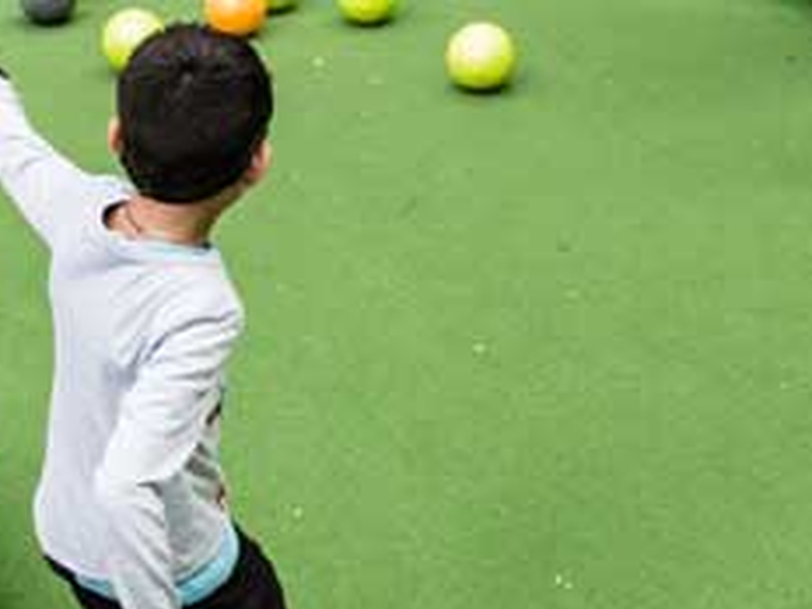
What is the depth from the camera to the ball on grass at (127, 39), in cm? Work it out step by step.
Edge pixels: (106, 61), (155, 12)
Actual size across the line of sight ≈ 24.7 cm
Size in the image = √((155 − 106)² + (61 − 12)²) = 69 px
Focal length ≈ 1820 px
Depth = focal length × actual size / size in the image = 1820 × 24.7 / 69 = 651.5 cm
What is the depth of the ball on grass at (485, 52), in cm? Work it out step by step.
Edge pixels: (443, 56), (517, 56)
Actual size across the line of sight ≈ 25.0 cm
Size in the image = 517 − 443 = 74 px
Depth = focal length × actual size / size in the image = 1820 × 25.0 / 74 = 614.9 cm
